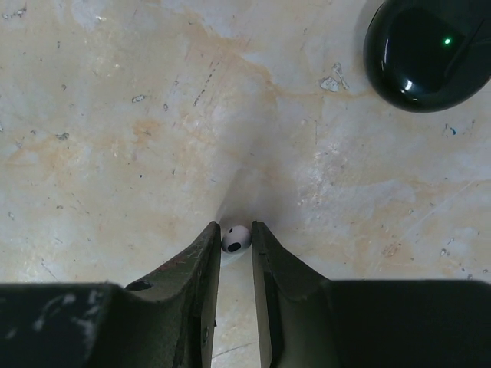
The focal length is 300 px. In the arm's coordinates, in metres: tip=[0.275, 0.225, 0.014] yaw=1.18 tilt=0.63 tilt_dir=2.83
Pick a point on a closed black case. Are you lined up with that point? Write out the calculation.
Closed black case: pixel (427, 50)
Where the gripper would land, going straight down: (237, 227)
Offset right in the picture ~ 0.068 m
Offset up in the picture ~ 0.079 m
Picture right, in the arm's axes = (cos(yaw), sin(yaw)) = (cos(1.18), sin(1.18)) = (0.381, 0.925)
Picture up, in the arm's axes = (-sin(yaw), cos(yaw)) = (-0.925, 0.381)
Move = offset right * picture right + offset up * picture up = 0.068 * (0.381, 0.925) + 0.079 * (-0.925, 0.381) = (-0.047, 0.093) m
New position = tip + move = (0.275, 0.225) + (-0.047, 0.093) = (0.228, 0.318) m
Distance to move = sqrt((-0.047)**2 + 0.093**2) = 0.104 m
Lined up (within 0.02 m)? 0.104 >= 0.02, so no
